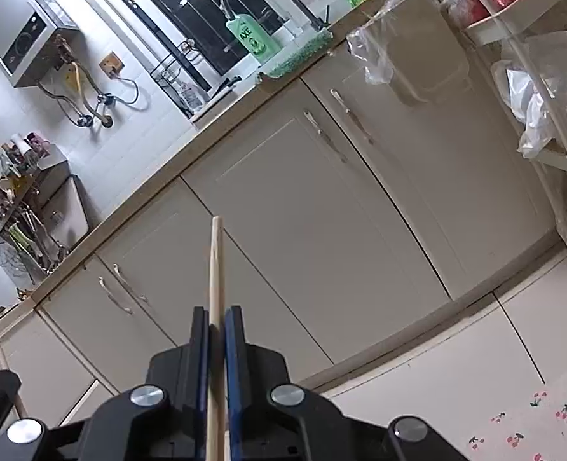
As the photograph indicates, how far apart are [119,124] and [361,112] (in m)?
1.07

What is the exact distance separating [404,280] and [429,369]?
0.782 ft

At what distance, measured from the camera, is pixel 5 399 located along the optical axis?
0.539 ft

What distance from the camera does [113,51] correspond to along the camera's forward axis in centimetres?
136.0

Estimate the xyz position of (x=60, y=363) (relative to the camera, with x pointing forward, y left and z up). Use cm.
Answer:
(111.5, 74.1, -46.2)

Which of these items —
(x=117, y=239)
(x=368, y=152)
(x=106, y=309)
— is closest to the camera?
(x=368, y=152)

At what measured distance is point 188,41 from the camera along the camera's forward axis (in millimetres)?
1421

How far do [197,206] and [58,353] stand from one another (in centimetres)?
75.2

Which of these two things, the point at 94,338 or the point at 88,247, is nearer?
the point at 88,247

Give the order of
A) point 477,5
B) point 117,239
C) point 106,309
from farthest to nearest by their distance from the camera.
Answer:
point 106,309, point 117,239, point 477,5

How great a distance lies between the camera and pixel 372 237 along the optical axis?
0.93 m

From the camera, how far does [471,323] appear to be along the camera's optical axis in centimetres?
93.1

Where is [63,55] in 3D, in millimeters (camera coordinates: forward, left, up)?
(1307, 882, 735)

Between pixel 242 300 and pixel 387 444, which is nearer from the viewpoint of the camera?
pixel 387 444

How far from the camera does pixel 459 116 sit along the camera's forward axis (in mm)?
771

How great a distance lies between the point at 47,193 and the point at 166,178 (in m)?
0.94

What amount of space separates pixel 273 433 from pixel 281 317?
988mm

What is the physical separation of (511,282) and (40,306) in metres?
1.49

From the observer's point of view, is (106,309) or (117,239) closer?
(117,239)

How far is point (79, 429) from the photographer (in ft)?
0.22

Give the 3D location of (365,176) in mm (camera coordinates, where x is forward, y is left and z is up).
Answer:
(872, -189, 121)

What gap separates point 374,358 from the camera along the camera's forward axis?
1.07m

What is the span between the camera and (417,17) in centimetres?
61.9
